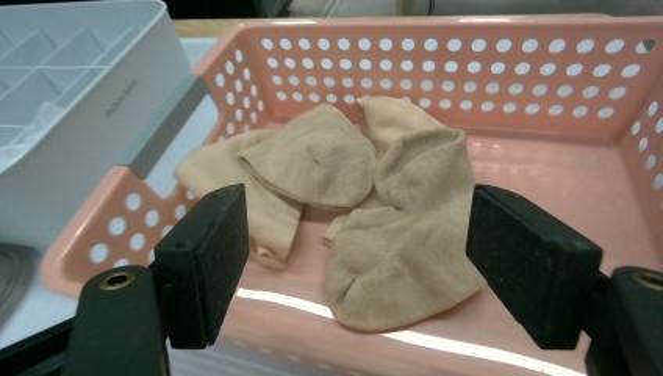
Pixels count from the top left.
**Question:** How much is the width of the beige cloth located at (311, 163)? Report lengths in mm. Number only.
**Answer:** 72

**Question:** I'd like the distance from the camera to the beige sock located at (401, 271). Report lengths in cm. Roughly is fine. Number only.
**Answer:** 18

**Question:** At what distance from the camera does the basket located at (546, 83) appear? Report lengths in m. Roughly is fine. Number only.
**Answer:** 0.23

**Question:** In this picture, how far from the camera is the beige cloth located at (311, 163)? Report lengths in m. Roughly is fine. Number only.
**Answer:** 0.22

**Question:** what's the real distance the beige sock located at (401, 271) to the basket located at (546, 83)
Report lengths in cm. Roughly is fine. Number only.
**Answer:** 16

